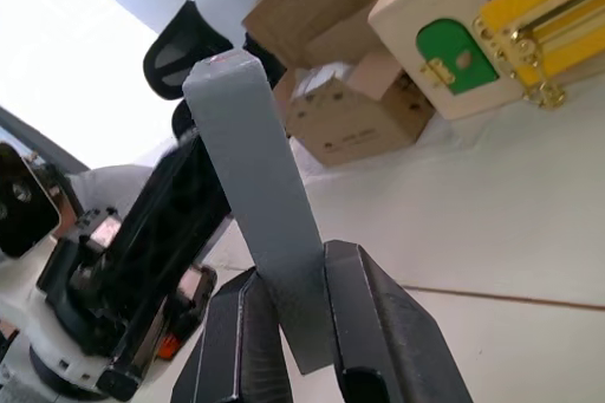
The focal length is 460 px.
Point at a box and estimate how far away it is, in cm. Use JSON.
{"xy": [350, 112], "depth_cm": 50.3}
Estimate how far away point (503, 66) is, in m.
0.375
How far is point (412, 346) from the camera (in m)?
0.066
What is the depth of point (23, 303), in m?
0.173
